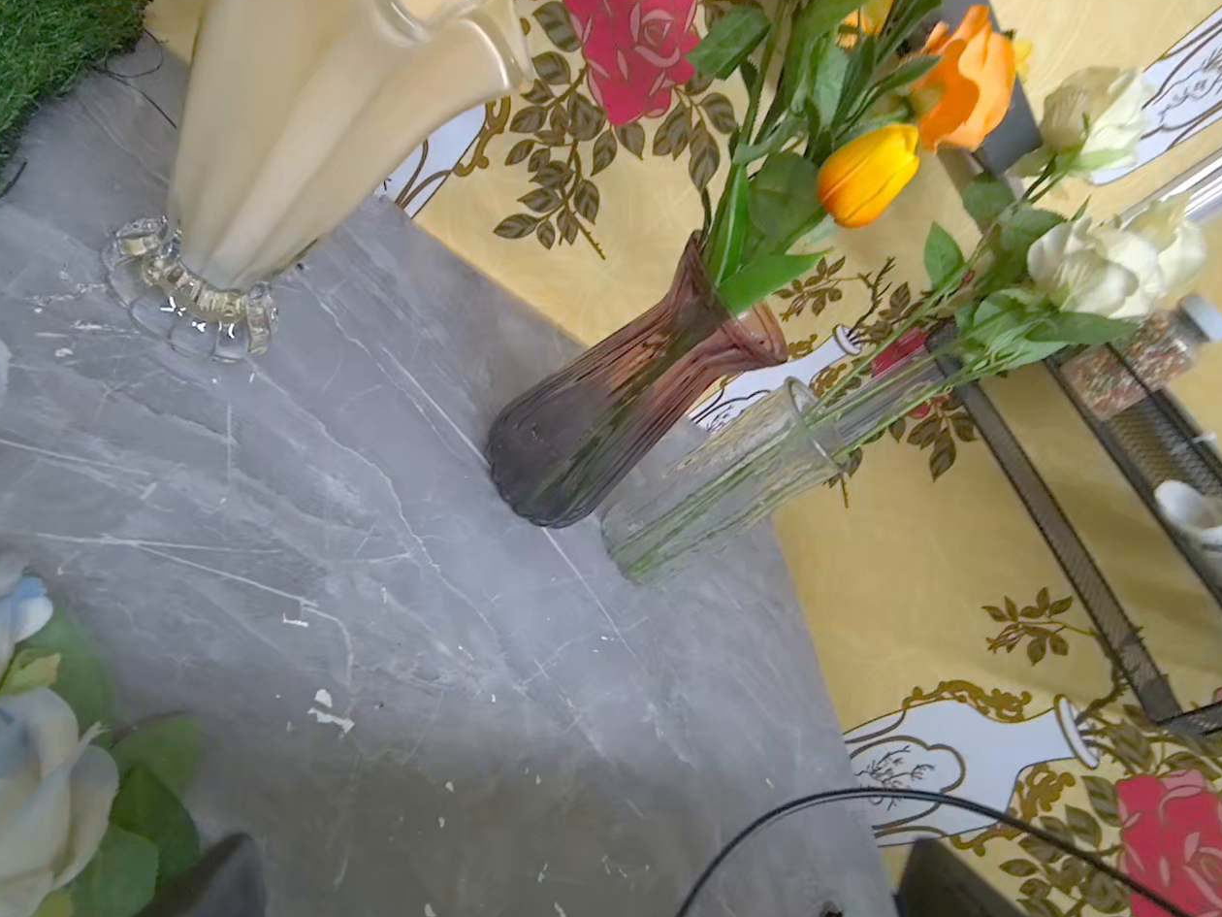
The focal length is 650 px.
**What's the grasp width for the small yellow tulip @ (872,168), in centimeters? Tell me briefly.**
Maybe 3.2 centimetres.

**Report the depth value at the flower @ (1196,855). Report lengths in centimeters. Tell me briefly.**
About 55.3 centimetres from the camera.

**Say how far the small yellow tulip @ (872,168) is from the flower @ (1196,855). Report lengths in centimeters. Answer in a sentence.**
It's about 63.5 centimetres.

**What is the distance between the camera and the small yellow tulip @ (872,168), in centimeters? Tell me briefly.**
Around 29.5 centimetres.

